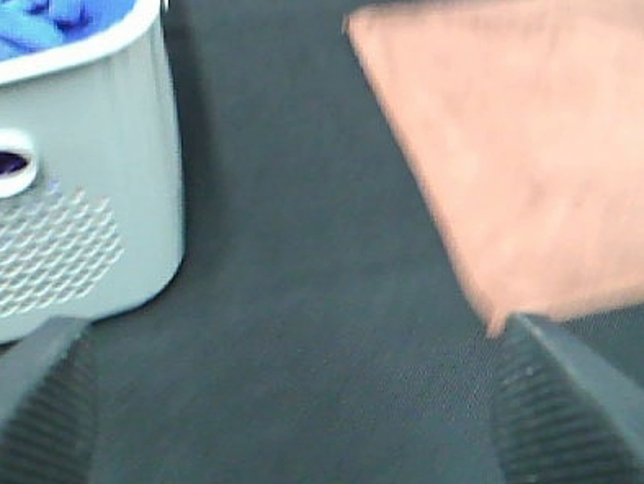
Is the spot at pixel column 298, row 151 less than 80 centimetres out from the lens?
Yes.
Is the spot at pixel column 479, row 450 less than 79 centimetres out from the lens?
Yes.
Is the spot at pixel column 465, row 306 less than 30 centimetres out from the lens?
No.
Is the spot at pixel column 283, row 108 less than 40 centimetres out from the lens?
No.
Is the spot at pixel column 433, row 434 less than 80 centimetres out from the lens?
Yes.
Is the spot at pixel column 373, row 17 less than 150 centimetres out from the lens?
Yes.
